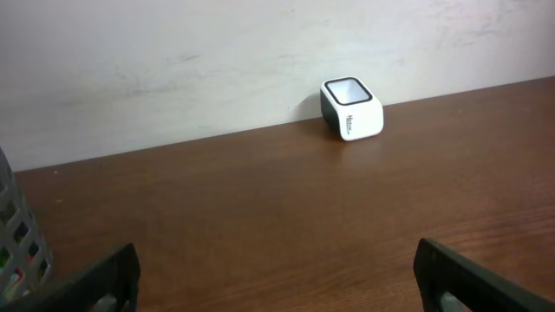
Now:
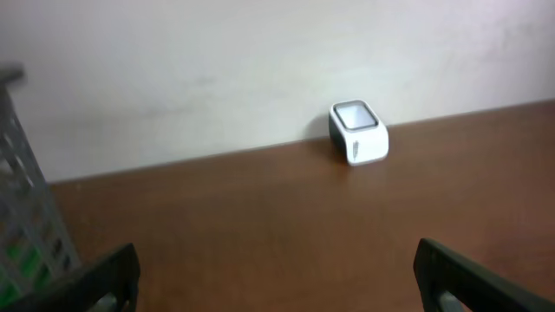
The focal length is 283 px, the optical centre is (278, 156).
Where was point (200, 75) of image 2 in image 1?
[183, 51]
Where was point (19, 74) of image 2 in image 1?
out of view
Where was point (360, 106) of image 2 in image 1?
[353, 82]
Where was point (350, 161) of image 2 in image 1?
[344, 136]
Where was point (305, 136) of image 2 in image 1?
[297, 117]
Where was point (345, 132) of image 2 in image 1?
[338, 106]
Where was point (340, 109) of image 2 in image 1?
[332, 85]
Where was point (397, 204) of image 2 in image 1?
[395, 176]
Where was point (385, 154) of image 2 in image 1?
[380, 129]
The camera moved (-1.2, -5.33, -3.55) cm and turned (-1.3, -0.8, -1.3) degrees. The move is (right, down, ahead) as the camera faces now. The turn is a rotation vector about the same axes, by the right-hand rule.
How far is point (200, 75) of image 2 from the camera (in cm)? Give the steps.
In image 1: (183, 51)
Lens distortion: small
Without the rotation = (183, 51) rotated by (1.3, 0.8, 1.3) degrees = (189, 42)
Parallax in y = 42 - 75 = -33 px
Pixels from centre = 42 - 156 = -114 px
Depth = (focal length * move down - pixels from centre * move ahead) / parallax = (283 * (-5.33) - (-114) * (-3.55)) / (-33) = (-1508.39 - 404.7) / (-33) = -1913.09 / (-33) = 58.0 cm
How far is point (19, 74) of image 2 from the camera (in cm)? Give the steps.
In image 1: out of view, so can't triangulate
Estimated depth ≈ 52.1 cm
